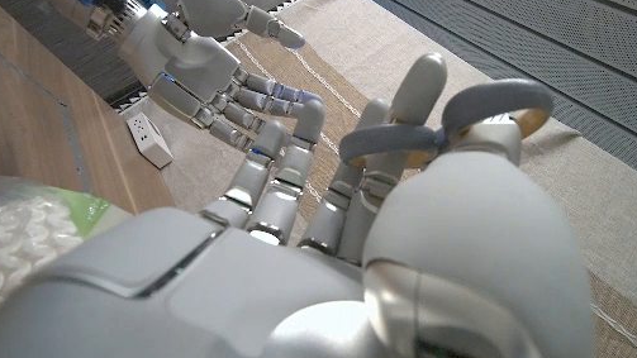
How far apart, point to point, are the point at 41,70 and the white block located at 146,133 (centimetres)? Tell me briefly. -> Roughly 23.7 cm.
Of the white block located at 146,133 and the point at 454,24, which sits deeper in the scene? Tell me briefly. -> It would be the point at 454,24.
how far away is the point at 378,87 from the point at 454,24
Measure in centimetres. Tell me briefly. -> About 114.7 cm apart.
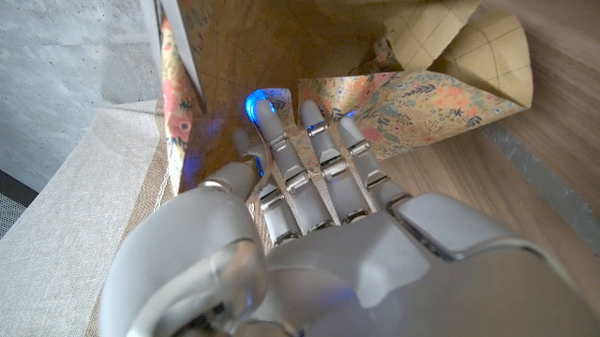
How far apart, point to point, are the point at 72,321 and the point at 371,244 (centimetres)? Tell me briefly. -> Roughly 52.2 cm.
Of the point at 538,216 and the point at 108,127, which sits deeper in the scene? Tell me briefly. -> It would be the point at 108,127.
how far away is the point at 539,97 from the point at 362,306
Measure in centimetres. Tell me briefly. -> About 24.5 cm apart.
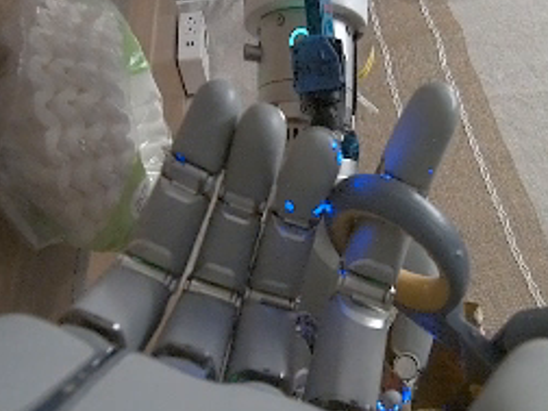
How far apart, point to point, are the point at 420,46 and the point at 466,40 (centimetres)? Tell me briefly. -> Roughly 9.3 cm.
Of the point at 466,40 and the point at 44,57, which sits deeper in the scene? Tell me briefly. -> It would be the point at 466,40.
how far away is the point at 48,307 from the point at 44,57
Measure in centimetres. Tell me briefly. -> About 15.6 cm apart.
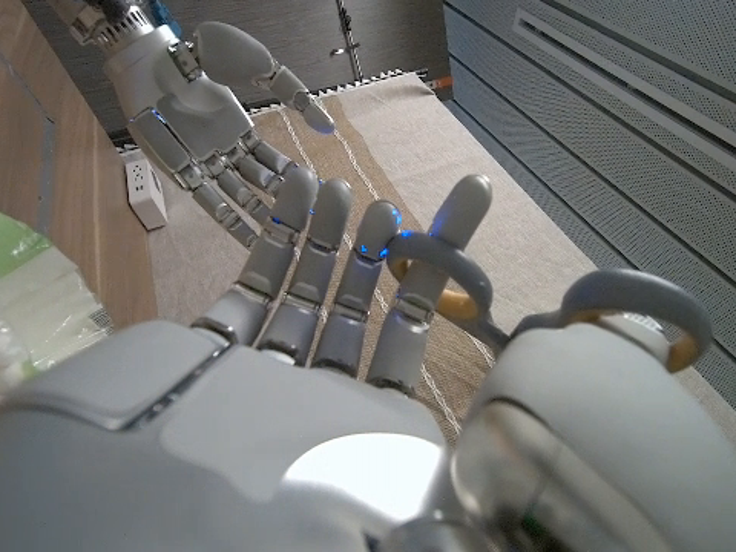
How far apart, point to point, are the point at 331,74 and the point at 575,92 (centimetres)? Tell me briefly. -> Roughly 111.2 cm.
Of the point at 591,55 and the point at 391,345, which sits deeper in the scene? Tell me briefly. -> It would be the point at 591,55.
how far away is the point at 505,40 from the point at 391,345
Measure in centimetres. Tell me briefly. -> About 190.8 cm apart.
